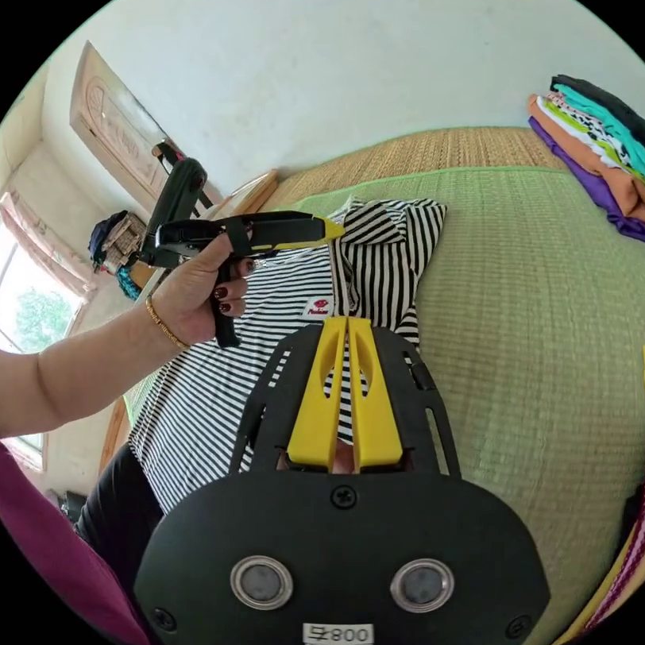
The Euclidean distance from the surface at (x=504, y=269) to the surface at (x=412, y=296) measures eleven centimetres.
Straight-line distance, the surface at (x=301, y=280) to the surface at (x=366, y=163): forty-four centimetres.
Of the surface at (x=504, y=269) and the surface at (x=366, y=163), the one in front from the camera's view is the surface at (x=504, y=269).
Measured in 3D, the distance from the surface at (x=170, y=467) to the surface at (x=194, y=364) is twenty-one centimetres.
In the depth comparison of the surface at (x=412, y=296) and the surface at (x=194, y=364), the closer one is the surface at (x=412, y=296).
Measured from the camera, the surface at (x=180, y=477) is twenty-nine centimetres away.
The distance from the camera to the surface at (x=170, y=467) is thirty-one centimetres.
